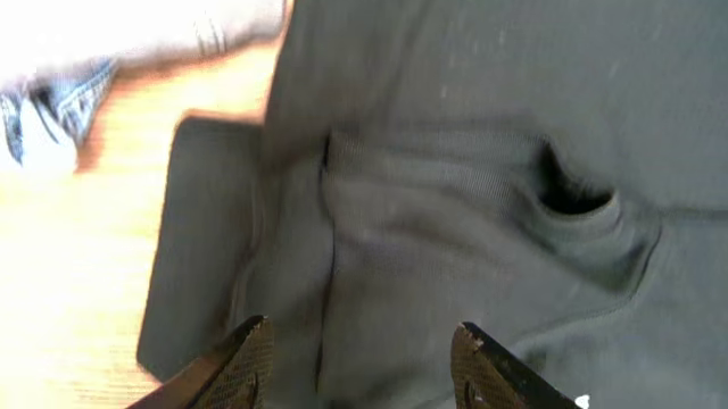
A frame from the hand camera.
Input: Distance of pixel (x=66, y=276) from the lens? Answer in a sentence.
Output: The depth of pixel (x=66, y=276) is 0.195m.
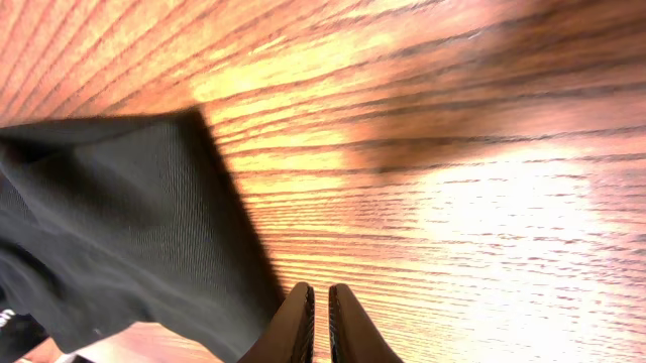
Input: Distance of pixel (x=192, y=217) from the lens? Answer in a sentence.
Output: The depth of pixel (x=192, y=217) is 0.148m.
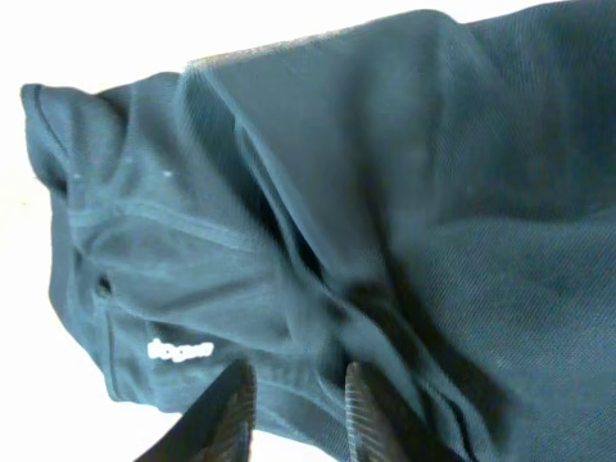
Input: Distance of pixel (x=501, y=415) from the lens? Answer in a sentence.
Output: The depth of pixel (x=501, y=415) is 0.158m.
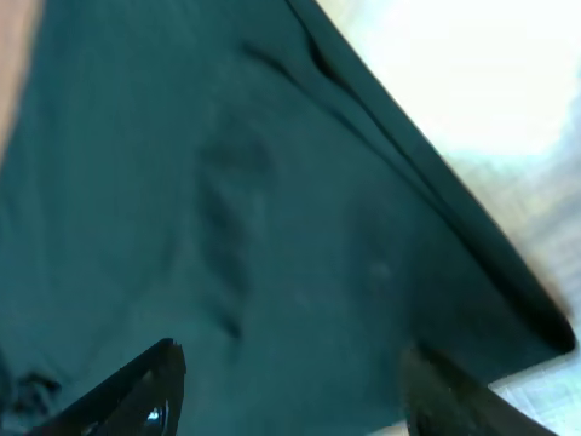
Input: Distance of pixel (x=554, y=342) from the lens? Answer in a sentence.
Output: The depth of pixel (x=554, y=342) is 0.127m.
